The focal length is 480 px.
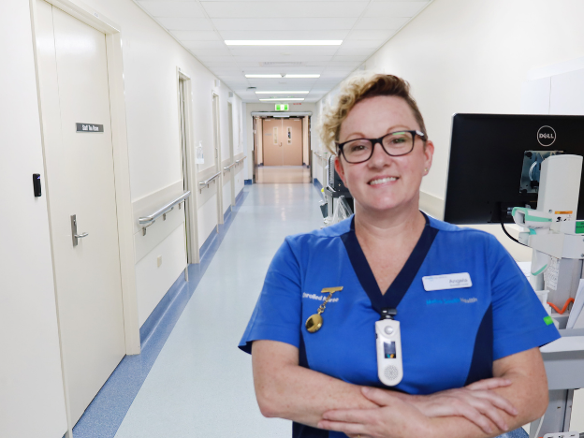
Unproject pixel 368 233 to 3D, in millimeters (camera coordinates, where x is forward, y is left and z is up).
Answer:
(1217, -193, -37)

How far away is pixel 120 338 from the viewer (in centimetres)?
323

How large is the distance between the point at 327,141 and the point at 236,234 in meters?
6.06

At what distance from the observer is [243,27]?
14.7 ft

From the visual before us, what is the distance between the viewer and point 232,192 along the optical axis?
9.87 m

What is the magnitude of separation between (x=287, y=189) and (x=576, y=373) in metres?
11.4

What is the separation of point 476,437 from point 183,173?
4.91 meters

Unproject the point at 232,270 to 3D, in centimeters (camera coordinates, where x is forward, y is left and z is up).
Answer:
(533, 66, -56)

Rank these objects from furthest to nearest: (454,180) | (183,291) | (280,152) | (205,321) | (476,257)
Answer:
(280,152)
(183,291)
(205,321)
(454,180)
(476,257)

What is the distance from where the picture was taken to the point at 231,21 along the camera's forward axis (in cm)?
425

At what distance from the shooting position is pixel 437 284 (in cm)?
109

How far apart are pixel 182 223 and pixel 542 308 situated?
14.1 ft

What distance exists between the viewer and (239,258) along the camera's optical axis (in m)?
5.81

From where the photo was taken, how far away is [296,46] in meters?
5.45

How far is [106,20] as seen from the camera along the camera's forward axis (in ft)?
9.48

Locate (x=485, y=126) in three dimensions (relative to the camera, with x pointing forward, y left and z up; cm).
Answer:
(152, -61, 29)

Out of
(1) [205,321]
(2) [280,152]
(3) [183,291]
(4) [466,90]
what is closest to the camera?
(4) [466,90]

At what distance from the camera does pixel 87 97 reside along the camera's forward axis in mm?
2717

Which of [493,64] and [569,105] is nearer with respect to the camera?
[569,105]

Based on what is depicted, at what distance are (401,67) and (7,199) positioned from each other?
3882 mm

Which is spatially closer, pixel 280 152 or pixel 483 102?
pixel 483 102

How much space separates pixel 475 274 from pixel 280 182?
44.9 feet

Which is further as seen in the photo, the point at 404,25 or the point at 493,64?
the point at 404,25
